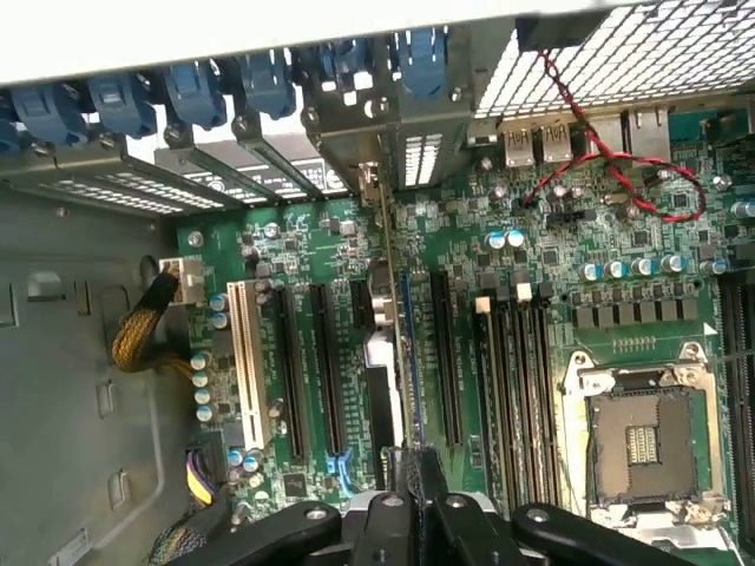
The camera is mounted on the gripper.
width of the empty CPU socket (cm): 5.0
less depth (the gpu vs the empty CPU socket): gpu
